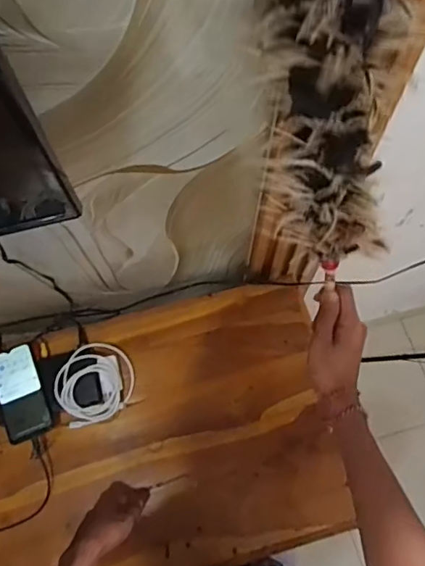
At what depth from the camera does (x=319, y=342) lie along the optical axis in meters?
0.601

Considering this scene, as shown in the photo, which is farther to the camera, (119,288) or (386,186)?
(386,186)

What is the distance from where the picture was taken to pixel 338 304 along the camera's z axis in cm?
60.4

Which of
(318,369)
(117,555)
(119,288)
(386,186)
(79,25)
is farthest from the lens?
(386,186)

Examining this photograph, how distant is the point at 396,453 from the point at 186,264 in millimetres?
1124

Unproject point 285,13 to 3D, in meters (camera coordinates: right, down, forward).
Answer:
(0.064, -0.235, 0.450)

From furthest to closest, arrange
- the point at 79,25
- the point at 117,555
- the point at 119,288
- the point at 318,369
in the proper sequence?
1. the point at 119,288
2. the point at 117,555
3. the point at 318,369
4. the point at 79,25

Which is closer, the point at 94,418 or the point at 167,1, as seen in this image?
the point at 167,1

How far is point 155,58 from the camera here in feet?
1.643

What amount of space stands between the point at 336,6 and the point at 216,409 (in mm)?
674

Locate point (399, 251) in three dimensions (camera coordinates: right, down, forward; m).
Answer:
(0.391, -0.067, 1.107)

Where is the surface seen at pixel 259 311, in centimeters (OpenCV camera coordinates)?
(8.6, 5.2, 97.2)

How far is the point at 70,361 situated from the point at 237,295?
324mm

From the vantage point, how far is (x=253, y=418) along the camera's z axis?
0.911 metres

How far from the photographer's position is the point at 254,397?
3.019ft

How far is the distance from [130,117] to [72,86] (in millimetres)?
85

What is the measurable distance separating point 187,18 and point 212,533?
29.08 inches

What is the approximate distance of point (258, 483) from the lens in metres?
0.863

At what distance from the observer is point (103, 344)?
0.931 meters

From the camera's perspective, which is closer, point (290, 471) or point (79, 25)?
point (79, 25)

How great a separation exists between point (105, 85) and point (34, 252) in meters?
0.366

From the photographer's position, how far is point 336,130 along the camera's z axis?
0.489m

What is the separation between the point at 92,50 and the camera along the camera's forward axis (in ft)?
1.542
